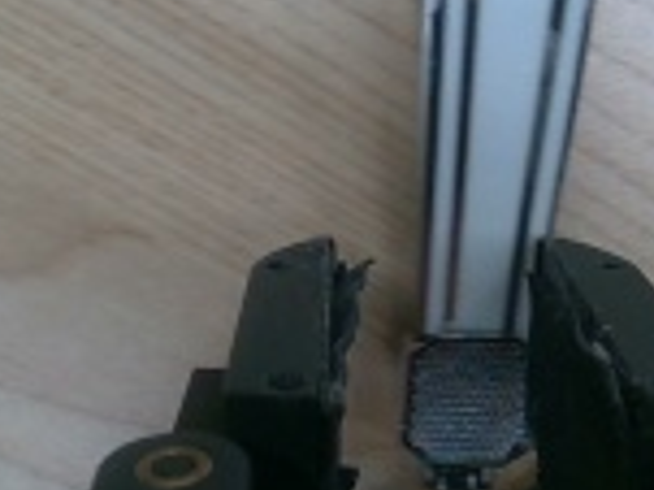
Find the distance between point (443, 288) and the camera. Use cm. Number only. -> 9.5
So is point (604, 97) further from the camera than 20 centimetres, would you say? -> No
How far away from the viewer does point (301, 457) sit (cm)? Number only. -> 7.3
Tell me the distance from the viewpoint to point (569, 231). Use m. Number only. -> 0.112
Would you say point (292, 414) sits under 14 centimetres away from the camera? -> Yes
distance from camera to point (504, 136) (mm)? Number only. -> 90
